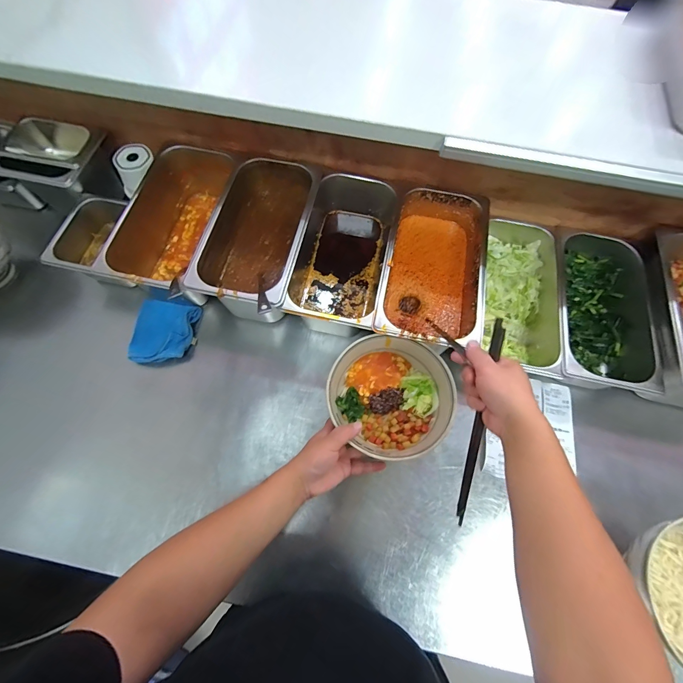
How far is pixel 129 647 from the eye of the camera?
282mm

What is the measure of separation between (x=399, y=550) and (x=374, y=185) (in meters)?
0.68

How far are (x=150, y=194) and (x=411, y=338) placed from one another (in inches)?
22.24

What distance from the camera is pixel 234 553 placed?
14.97 inches

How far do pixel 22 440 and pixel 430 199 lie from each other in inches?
42.03

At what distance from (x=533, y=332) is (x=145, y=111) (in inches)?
33.61

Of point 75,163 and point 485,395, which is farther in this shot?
point 75,163

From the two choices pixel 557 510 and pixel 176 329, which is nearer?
pixel 557 510

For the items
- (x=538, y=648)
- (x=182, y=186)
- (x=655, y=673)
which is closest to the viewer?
(x=655, y=673)

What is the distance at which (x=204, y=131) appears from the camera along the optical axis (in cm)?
69.4

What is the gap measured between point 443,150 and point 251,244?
15.37 inches

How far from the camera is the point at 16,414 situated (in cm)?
78.1

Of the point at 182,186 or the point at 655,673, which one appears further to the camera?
the point at 182,186

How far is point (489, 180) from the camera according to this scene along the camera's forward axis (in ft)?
2.08

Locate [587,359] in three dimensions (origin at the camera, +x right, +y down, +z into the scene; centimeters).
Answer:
(49.0, 3.5, 67.3)

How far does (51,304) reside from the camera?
2.397 ft

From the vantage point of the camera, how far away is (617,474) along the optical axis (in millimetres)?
606

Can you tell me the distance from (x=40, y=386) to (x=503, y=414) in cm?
99.0

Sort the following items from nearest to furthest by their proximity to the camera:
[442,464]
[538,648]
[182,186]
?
[538,648]
[442,464]
[182,186]

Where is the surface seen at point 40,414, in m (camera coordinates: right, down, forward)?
(-0.727, 0.176, 0.814)

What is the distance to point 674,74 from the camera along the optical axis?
1.680 feet

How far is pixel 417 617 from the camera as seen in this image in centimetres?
51.6

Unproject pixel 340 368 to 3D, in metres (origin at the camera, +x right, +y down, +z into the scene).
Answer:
(-0.001, 0.044, 0.553)
